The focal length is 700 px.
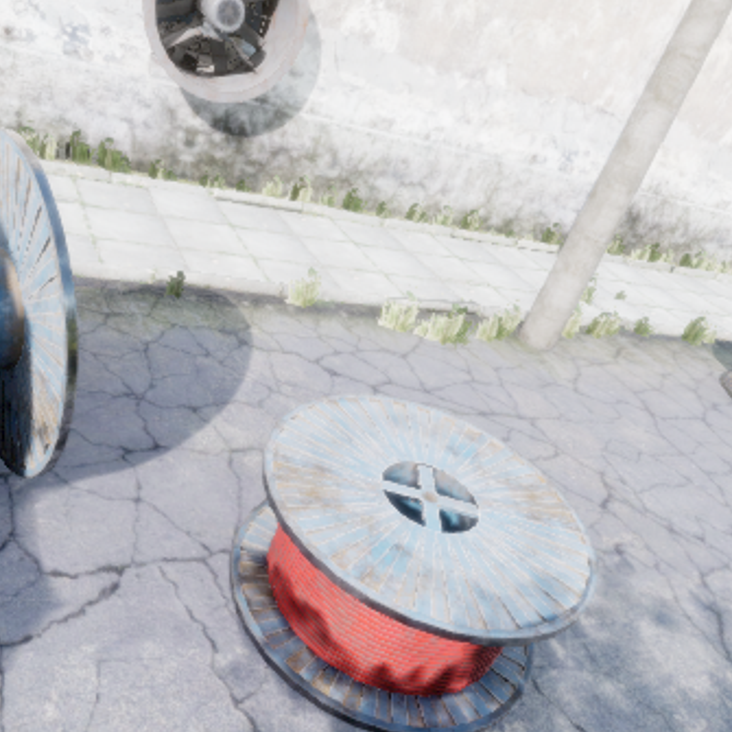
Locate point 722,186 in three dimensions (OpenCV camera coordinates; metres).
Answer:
(7.65, -3.85, 16.19)

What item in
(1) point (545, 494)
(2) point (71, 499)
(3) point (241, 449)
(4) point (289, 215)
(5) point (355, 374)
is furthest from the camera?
(4) point (289, 215)

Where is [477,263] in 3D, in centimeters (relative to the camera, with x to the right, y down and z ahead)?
(179, -167, 1193)

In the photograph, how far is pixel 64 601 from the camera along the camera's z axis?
3726 mm

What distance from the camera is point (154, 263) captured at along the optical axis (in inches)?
310

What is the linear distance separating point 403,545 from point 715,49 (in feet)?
45.1

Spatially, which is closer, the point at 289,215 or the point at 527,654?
the point at 527,654

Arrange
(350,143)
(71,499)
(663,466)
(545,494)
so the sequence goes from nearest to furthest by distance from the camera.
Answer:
(71,499)
(545,494)
(663,466)
(350,143)

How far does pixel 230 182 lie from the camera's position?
11.1m

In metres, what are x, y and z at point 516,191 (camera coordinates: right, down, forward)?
(2.79, -3.29, 13.78)

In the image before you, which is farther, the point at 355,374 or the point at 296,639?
the point at 355,374

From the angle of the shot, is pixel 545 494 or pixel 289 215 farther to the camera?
pixel 289 215

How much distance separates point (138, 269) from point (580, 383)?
5431mm

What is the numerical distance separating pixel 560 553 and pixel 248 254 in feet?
19.9

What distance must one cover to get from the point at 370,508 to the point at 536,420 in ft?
13.4

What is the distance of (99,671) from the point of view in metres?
3.45

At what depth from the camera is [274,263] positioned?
9.04 metres

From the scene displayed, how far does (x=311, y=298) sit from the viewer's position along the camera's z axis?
821cm

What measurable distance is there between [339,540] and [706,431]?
22.2ft

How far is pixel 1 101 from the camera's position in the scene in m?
9.12

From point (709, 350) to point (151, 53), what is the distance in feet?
31.7

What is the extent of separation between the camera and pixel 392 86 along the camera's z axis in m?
11.5

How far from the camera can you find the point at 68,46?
9.14 meters
